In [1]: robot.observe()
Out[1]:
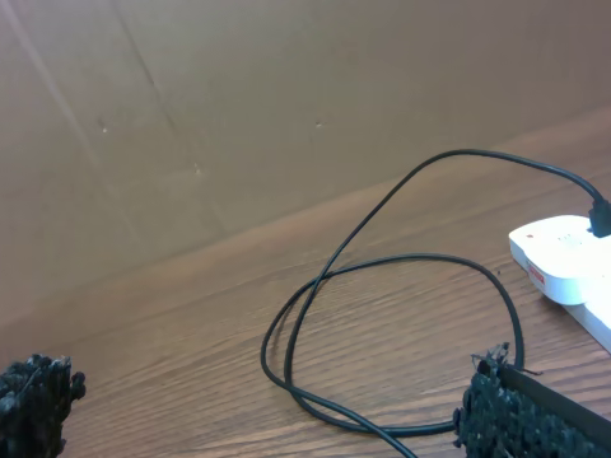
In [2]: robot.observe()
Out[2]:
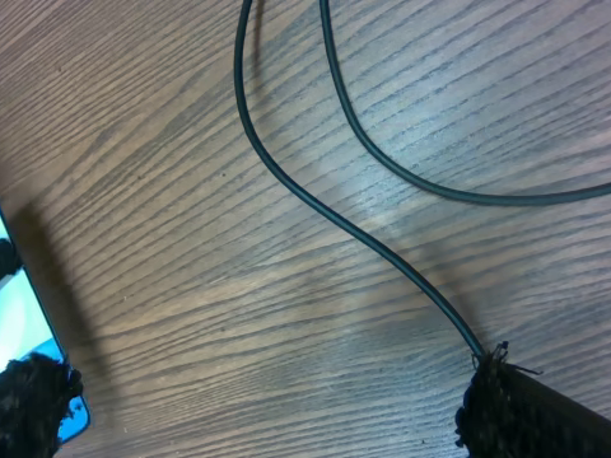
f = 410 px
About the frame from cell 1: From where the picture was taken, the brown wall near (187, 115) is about 57 cm away.
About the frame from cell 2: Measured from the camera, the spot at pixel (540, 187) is 20 cm away.
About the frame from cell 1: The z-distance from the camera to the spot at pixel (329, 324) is 39 cm.
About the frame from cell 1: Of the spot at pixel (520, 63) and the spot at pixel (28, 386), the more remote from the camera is the spot at pixel (520, 63).
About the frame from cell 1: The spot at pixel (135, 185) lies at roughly 62 cm from the camera.
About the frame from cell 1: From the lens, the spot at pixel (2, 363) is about 55 cm away.
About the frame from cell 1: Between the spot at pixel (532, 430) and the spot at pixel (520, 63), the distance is 59 cm.
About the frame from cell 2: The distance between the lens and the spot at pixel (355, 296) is 22 cm.
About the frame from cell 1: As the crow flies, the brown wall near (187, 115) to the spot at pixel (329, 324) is 37 cm.
